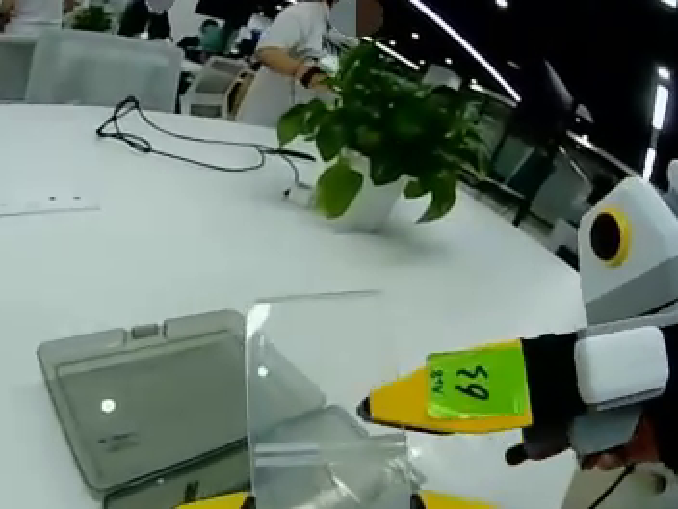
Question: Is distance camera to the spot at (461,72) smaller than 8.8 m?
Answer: Yes.

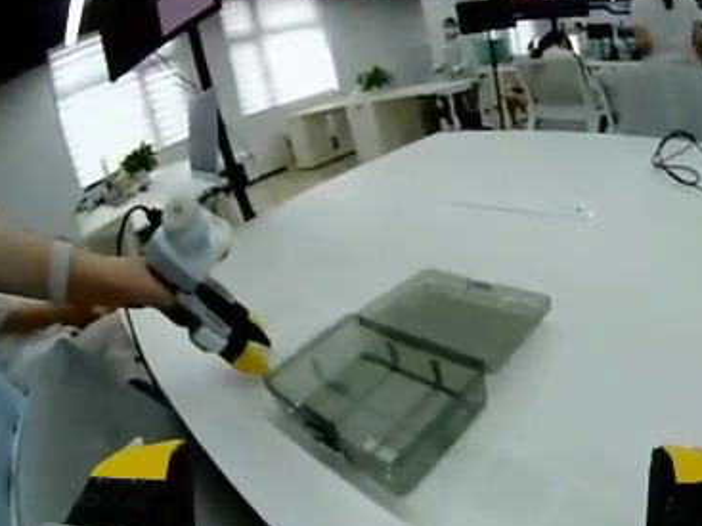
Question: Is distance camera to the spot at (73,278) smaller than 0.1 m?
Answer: No.

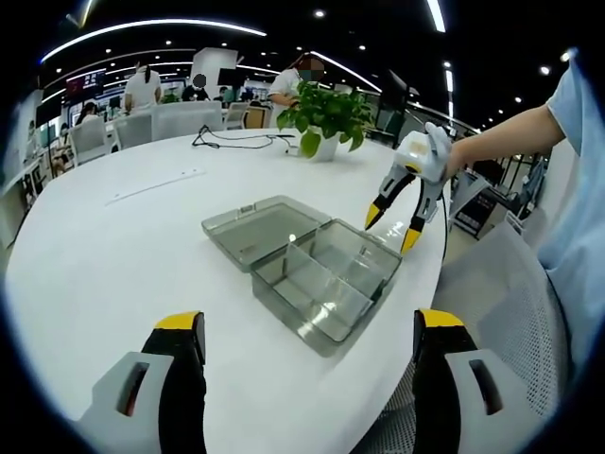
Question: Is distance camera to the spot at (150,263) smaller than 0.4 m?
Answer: Yes.

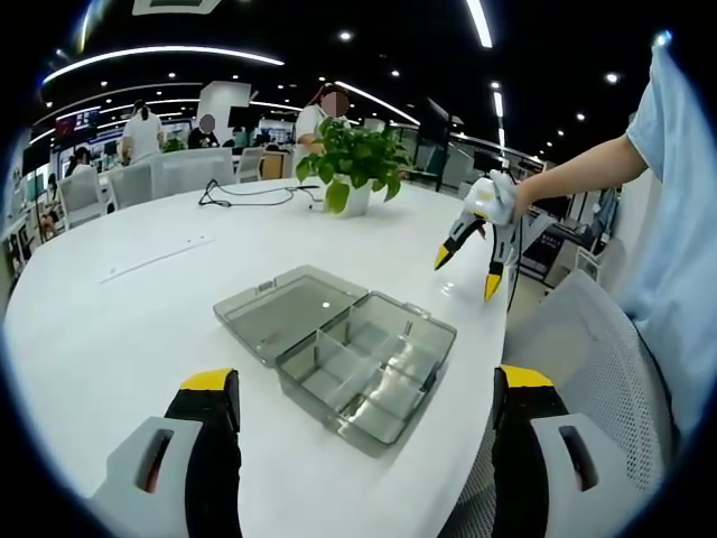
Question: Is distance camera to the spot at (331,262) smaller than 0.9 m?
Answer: Yes.

